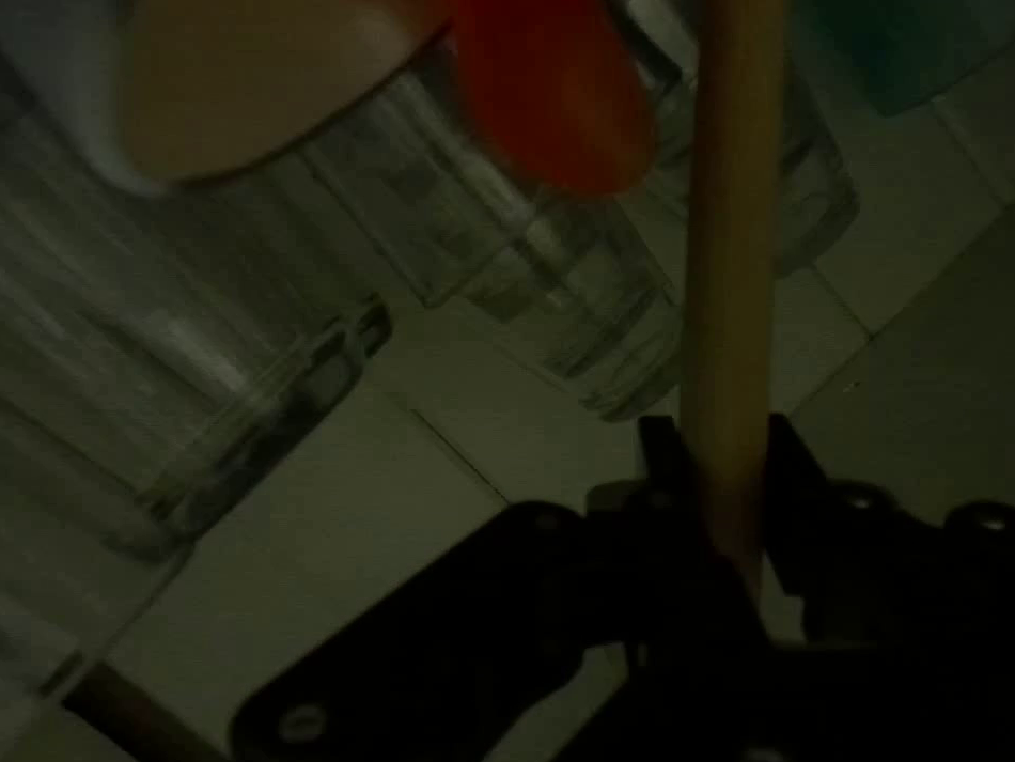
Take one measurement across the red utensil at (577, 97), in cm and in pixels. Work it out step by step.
True size ≈ 3.1 cm
Endpoints: (464, 97), (645, 97)
Size in pixels = 645 − 464 = 181 px
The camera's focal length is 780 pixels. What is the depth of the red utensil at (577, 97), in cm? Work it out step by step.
Distance = focal length × true size ÷ size in pixels = 780 × 3.1 ÷ 181 = 13.4 cm
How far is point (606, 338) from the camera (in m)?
0.275
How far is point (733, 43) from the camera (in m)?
0.140
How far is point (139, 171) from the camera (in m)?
0.083
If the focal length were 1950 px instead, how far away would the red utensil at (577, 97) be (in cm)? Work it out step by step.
Distance = focal length × true size ÷ size in pixels = 1950 × 3.1 ÷ 181 = 33.4 cm
